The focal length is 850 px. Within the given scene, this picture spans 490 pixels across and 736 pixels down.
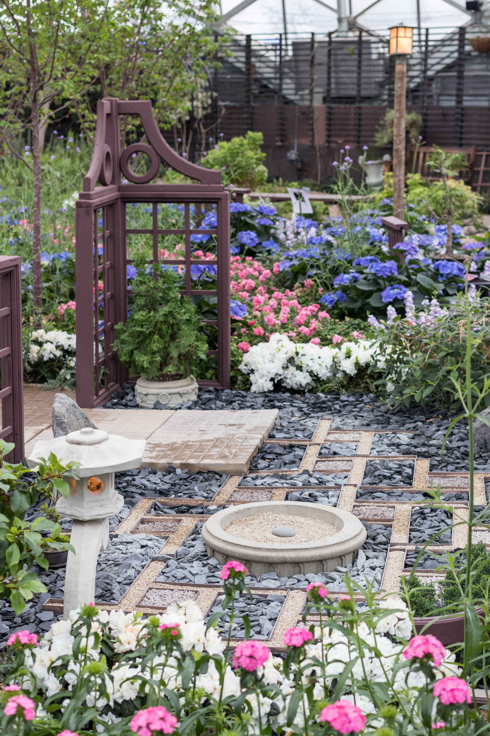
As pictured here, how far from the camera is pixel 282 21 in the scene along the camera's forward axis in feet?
59.8

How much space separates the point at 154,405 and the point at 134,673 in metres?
3.03

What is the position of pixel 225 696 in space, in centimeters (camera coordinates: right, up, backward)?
(-5, -79, -204)

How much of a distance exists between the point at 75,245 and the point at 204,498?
290cm

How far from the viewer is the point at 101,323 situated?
577 centimetres

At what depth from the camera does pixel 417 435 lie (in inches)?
174

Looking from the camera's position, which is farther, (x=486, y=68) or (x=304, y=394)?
(x=486, y=68)

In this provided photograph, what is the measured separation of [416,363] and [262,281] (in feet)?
8.23

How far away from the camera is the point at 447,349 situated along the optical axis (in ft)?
14.4

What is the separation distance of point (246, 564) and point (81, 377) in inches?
88.1

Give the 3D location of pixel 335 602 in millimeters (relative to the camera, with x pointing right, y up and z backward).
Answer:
(284, -739, -2668)

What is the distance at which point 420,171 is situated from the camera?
16.4m

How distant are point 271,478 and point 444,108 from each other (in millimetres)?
14729

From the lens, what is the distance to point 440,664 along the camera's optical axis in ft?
4.85

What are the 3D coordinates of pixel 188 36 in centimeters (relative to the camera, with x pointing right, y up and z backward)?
(-59, 346, -883)

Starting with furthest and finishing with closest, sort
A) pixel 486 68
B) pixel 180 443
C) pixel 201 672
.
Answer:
1. pixel 486 68
2. pixel 180 443
3. pixel 201 672

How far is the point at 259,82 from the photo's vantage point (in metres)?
18.2

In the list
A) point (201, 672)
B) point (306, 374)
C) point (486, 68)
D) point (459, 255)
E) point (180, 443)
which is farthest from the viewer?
point (486, 68)

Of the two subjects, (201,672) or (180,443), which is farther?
(180,443)

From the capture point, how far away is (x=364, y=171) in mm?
15781

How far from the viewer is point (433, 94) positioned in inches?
680

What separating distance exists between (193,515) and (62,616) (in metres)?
0.95

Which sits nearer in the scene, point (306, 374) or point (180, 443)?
point (180, 443)
